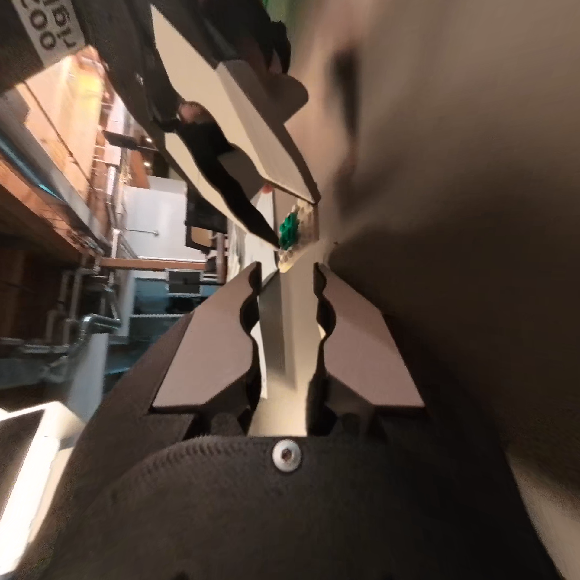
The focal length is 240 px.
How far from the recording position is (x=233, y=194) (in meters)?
0.154

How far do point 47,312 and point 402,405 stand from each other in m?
5.560

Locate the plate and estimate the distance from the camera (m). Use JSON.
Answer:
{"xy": [306, 233], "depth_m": 0.122}

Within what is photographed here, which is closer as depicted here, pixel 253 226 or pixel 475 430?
pixel 475 430

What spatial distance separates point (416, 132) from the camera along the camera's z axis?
91 millimetres

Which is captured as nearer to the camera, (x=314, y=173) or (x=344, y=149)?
(x=344, y=149)

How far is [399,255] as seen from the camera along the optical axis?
0.097 metres

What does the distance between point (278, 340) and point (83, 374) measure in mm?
5389

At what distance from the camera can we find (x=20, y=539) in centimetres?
47.1

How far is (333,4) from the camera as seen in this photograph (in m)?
0.154

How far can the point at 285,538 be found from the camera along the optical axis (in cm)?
4.0

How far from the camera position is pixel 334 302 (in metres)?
0.101

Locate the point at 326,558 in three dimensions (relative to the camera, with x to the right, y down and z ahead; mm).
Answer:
(6, 42, 38)

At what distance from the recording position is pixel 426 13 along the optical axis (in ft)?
0.290

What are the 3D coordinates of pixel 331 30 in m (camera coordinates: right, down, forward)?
(0.026, -0.166, 0.156)

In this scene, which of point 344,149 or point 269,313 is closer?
point 344,149

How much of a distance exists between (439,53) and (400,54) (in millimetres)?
24

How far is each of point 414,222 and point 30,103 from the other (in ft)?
17.775
